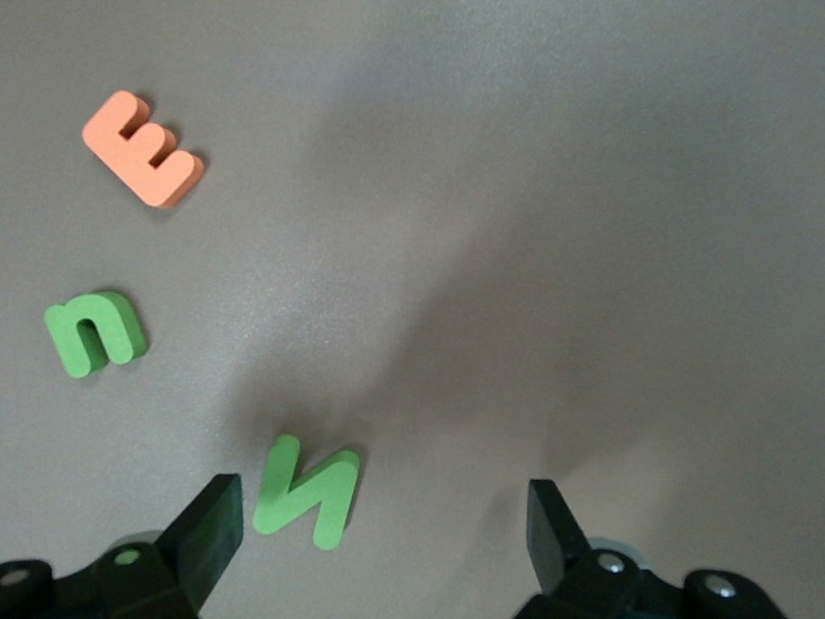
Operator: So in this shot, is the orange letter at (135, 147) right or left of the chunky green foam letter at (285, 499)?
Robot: Left
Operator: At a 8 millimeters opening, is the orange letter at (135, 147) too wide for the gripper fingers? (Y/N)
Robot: Y
